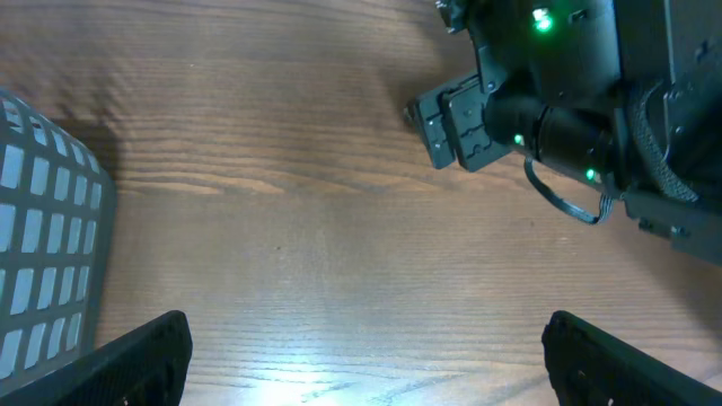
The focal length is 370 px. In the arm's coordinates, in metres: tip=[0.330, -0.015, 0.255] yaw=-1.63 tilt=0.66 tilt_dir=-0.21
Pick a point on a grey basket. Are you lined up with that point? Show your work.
Grey basket: at (56, 185)
Where the gripper would land if it went straight down: (332, 291)
Error right in the image ~ -0.193 m
Error up in the image ~ 0.075 m
Image right, in the arm's axes = (cos(yaw), sin(yaw)) = (cos(-1.63), sin(-1.63)) = (-0.059, -0.998)
Image up, in the arm's axes = (-sin(yaw), cos(yaw)) = (0.998, -0.059)
Move = error right * image right + error up * image up = -0.193 * (-0.059, -0.998) + 0.075 * (0.998, -0.059) = (0.086, 0.188) m
New position = tip + move = (0.330, -0.015) + (0.086, 0.188) = (0.416, 0.173) m
Distance to move = sqrt(0.086**2 + 0.188**2) = 0.207 m
Lined up (within 0.02 m)? 0.207 >= 0.02, so no
